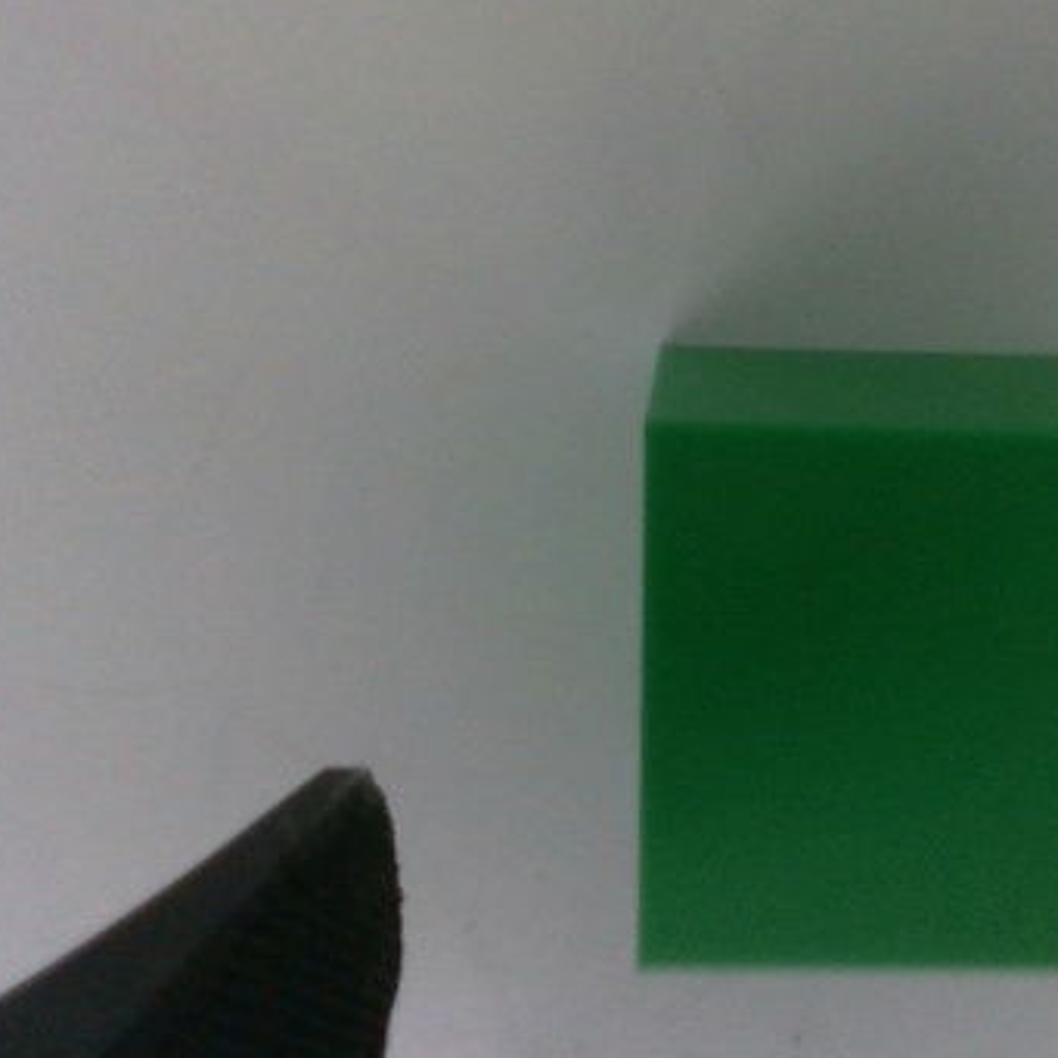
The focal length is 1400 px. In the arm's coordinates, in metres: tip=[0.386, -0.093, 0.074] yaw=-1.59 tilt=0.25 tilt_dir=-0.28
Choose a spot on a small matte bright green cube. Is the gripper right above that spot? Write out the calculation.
Small matte bright green cube: at (923, 662)
Where the gripper would land: (817, 883)
Error right in the picture: about 0.009 m
Error up in the picture: about 0.020 m
Picture right, in the arm's axes = (cos(yaw), sin(yaw)) = (cos(-1.59), sin(-1.59)) = (-0.019, -1.000)
Picture up, in the arm's axes = (-sin(yaw), cos(yaw)) = (1.000, -0.019)
Move = error right * picture right + error up * picture up = 0.009 * (-0.019, -1.000) + 0.020 * (1.000, -0.019) = (0.020, -0.009) m
New position = tip + move = (0.386, -0.093) + (0.020, -0.009) = (0.406, -0.102) m
Length of the move = sqrt(0.020^2 + (-0.009)^2) = 0.022 m
Lined up (within 0.02 m)? 0.022 >= 0.02, so no
